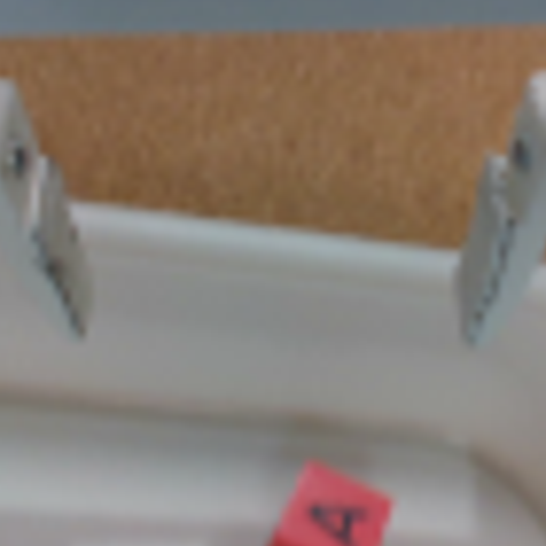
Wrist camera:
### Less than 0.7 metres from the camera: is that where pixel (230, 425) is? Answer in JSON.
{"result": true}

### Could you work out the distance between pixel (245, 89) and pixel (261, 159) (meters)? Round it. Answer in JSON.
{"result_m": 0.05}

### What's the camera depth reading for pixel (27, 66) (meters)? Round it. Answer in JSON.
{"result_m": 0.45}

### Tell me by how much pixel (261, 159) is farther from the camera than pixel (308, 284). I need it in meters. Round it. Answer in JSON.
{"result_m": 0.15}

